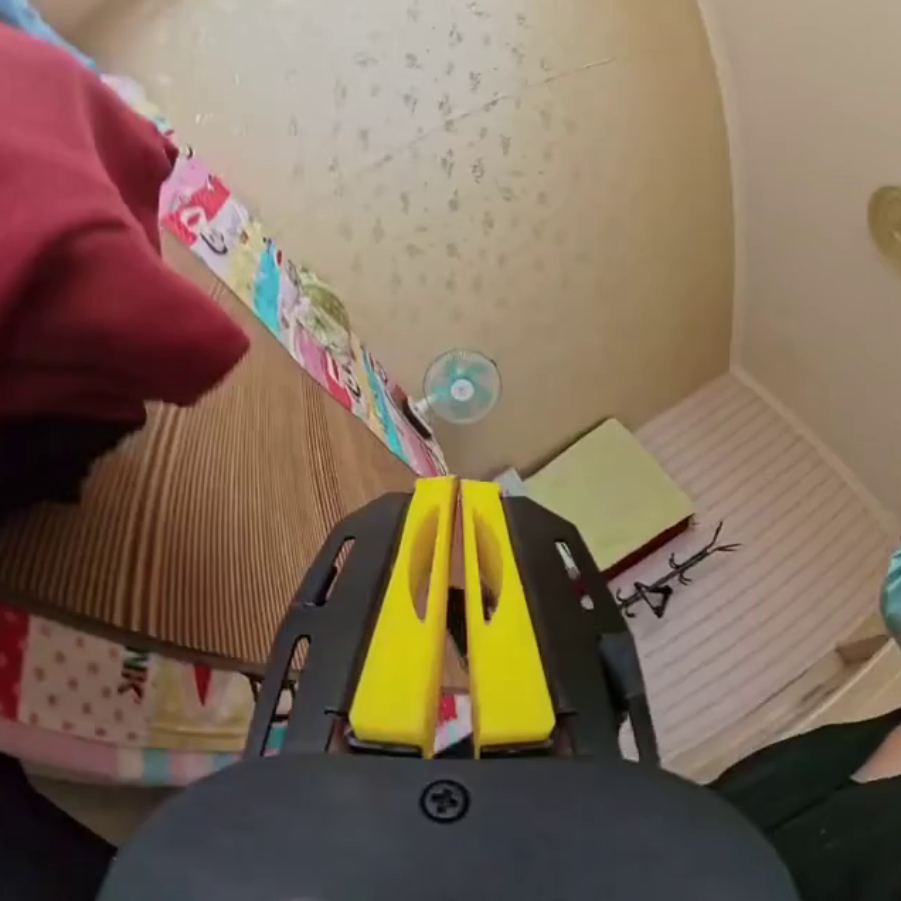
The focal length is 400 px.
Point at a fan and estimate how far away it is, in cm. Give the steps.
Position in the image: (459, 384)
Opposite edges: (423, 387), (500, 384)
Size in the image = sqrt((500 - 423)^2 + (387 - 384)^2) = 77 px
Actual size: about 43.3 cm
Depth = focal length * actual size / size in the image = 400 * 43.3 / 77 = 224.9 cm
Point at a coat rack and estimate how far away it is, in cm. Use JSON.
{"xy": [658, 591], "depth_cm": 284.6}
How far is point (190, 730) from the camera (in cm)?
32.7
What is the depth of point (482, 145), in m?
1.516
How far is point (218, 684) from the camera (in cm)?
37.7
